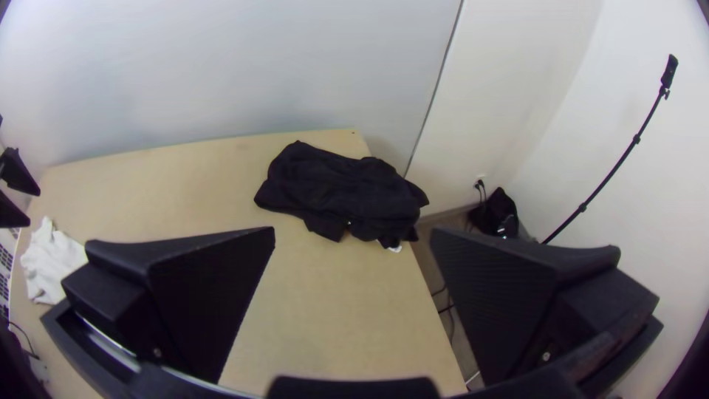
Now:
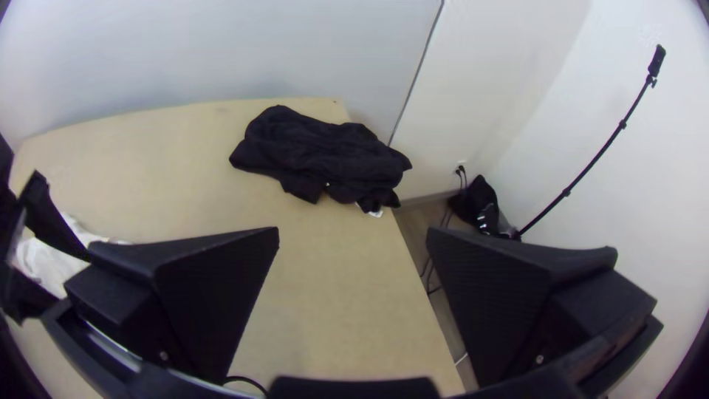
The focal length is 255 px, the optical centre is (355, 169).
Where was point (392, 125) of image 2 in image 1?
[410, 149]
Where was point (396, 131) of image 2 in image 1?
[415, 153]
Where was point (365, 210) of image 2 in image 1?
[385, 246]
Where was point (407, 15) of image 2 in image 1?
[420, 40]
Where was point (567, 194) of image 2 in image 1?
[583, 210]
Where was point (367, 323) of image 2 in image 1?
[386, 351]
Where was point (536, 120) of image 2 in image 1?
[553, 130]
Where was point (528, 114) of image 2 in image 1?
[545, 125]
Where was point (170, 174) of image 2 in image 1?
[197, 214]
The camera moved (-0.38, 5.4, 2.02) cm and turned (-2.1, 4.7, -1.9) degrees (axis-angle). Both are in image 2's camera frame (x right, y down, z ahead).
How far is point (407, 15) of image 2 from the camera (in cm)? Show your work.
Same point in image 1: (420, 40)
Lens distortion: too large to triangulate
Depth by eye ~ 61.1 cm
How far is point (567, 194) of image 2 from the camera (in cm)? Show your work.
Same point in image 1: (583, 210)
Lens distortion: too large to triangulate
Depth by eye ~ 62.9 cm
